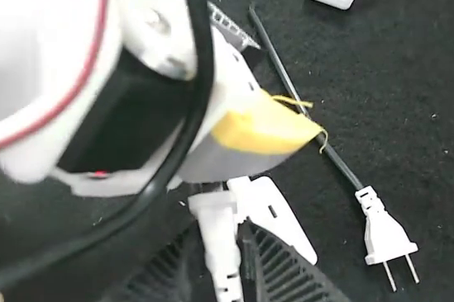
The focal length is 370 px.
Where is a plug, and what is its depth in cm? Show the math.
Pixel: (386, 240)
Edge pixels: (367, 252), (401, 226)
Size in pixels = √((401 − 367)² + (252 − 226)²) = 43 px
Actual size ≈ 2.1 cm
Depth = focal length × actual size / size in pixels = 370 × 2.1 / 43 = 18.1 cm
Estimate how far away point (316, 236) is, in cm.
19.5
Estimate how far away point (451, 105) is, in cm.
22.6
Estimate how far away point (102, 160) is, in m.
0.085
